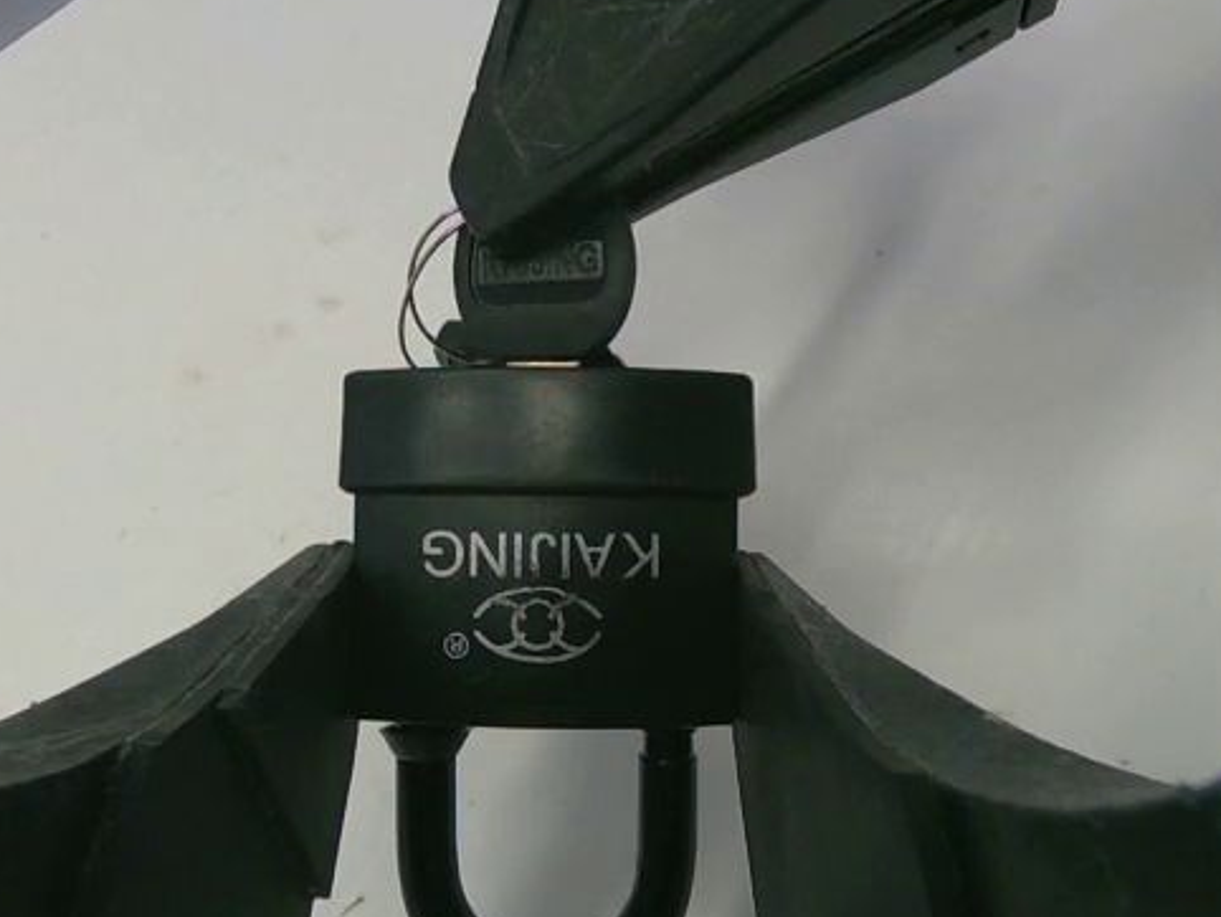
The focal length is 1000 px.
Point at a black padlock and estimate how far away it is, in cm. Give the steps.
Pixel: (543, 507)
Endpoints: (356, 543), (736, 549)
Apparent size = √((736 - 356)² + (549 - 543)²) = 380 px
Real size ≈ 5.1 cm
Depth = focal length · real size / apparent size = 1000 · 5.1 / 380 = 13.4 cm
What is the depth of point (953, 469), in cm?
24.0
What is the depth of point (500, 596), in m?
0.129
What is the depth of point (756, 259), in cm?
29.0
